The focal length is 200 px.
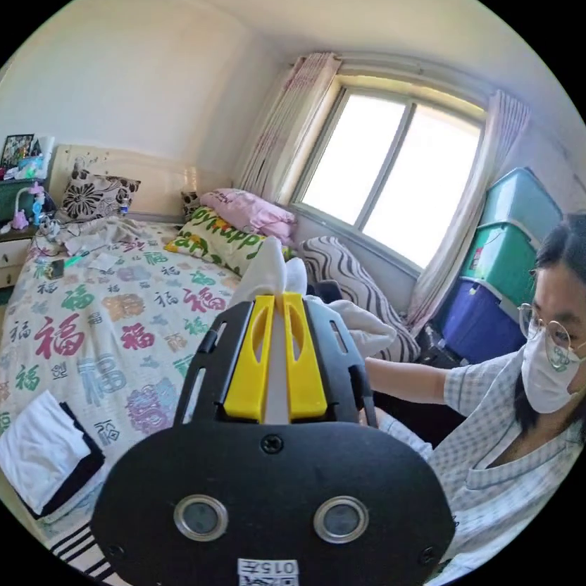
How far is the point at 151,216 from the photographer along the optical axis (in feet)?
4.886

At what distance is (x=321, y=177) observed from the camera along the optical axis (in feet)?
5.854

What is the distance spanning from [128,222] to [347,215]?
182.1 cm

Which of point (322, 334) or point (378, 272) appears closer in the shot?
point (322, 334)

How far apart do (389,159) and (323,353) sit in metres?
1.925

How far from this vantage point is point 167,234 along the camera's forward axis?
1384mm

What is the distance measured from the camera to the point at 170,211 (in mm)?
1678

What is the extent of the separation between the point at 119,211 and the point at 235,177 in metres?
1.383

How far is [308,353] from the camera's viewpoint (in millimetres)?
82

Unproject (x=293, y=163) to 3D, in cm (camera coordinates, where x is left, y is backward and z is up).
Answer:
(-2.1, -164.5, 122.9)

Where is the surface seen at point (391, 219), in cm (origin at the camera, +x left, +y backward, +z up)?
(-85.1, -151.3, 61.9)

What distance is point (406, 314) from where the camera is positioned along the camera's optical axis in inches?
51.17

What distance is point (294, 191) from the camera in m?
1.912

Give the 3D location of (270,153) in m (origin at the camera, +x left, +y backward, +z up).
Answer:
(0.211, -1.709, 1.409)

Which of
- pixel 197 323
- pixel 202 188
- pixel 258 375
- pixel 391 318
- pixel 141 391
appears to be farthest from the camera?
pixel 202 188

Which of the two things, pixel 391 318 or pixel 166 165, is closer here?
pixel 391 318

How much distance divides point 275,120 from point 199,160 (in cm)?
91.5

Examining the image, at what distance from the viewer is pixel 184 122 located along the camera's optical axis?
51.47 inches

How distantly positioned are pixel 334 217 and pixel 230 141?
1501 millimetres

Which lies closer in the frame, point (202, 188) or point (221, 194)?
point (221, 194)

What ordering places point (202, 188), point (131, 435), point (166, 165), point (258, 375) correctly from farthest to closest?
point (202, 188) > point (166, 165) > point (131, 435) > point (258, 375)

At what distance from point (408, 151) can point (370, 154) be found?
1.167ft

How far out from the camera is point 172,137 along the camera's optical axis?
4.319 feet
